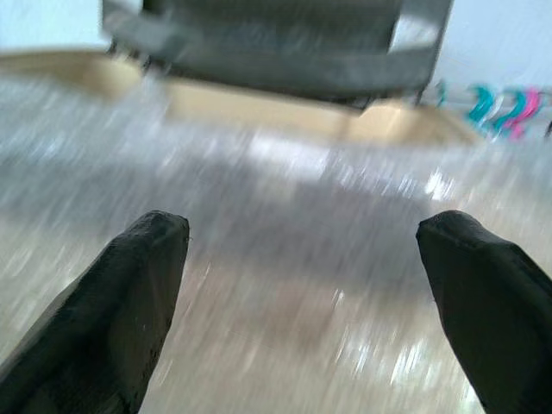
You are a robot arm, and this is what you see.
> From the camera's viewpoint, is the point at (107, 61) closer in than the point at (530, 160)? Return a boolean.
false
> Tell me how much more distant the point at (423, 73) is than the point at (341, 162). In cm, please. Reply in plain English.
The point at (423, 73) sits 27.7 centimeters further back.
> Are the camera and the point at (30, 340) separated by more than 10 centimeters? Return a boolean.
false
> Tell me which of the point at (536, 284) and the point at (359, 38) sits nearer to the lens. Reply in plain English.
The point at (536, 284) is the nearer one.
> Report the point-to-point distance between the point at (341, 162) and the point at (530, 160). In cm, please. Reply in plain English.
That's roughly 8.1 centimeters.
